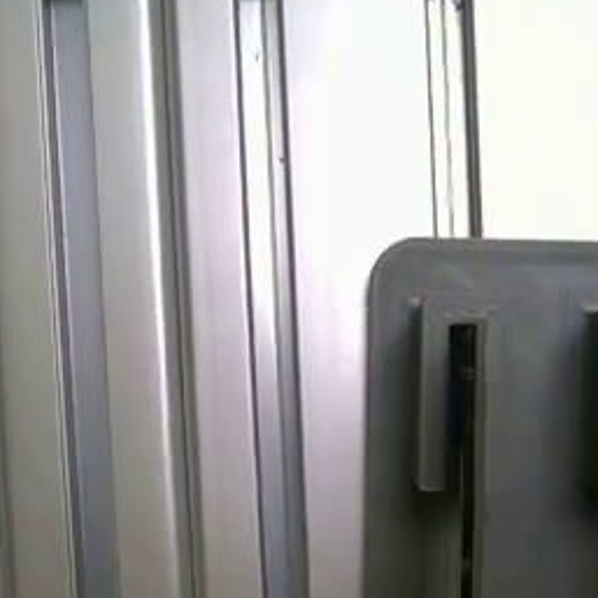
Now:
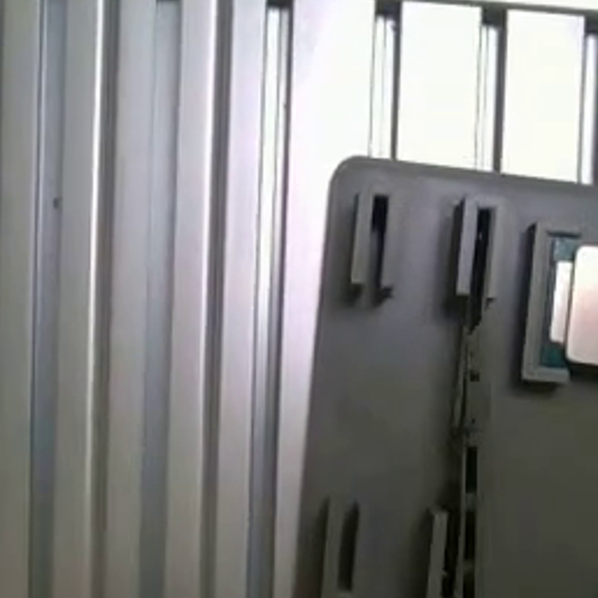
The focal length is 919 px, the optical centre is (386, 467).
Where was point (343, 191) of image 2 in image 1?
[391, 299]
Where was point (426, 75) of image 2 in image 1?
[524, 79]
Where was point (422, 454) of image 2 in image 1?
out of view
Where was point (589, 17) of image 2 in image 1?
out of view
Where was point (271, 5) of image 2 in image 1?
out of view
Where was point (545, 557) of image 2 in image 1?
out of view
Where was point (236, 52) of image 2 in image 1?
[187, 73]
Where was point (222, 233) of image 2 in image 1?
[189, 390]
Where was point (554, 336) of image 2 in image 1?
out of view
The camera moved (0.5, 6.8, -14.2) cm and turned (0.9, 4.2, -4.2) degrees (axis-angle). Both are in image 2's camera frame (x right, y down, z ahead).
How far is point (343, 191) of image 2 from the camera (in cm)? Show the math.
Same point in image 1: (391, 299)
Lens distortion: small
Without the rotation = (391, 299) rotated by (-0.9, -4.2, 4.2) degrees = (335, 312)
Parallax in y = 312 - 191 = 121 px
Pixels from centre = 312 - 467 = -155 px
Depth = (focal length * move down - pixels from centre * move ahead) / parallax = (919 * 6.8 - (-155) * (-14.2)) / 121 = (6249.2 - 2201) / 121 = 4048.2 / 121 = 33.5 cm
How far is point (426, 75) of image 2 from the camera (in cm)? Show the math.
Same point in image 1: (524, 79)
Lens distortion: small
Without the rotation = (524, 79) rotated by (-0.9, -4.2, 4.2) degrees = (482, 108)
Parallax in x = 482 - 426 = 56 px
Pixels from centre = 482 - 386 = 96 px
Depth = (focal length * move right - pixels from centre * move ahead) / parallax = (919 * 0.5 - 96 * (-14.2)) / 56 = (459.5 - (-1363.2)) / 56 = 1822.7 / 56 = 32.5 cm
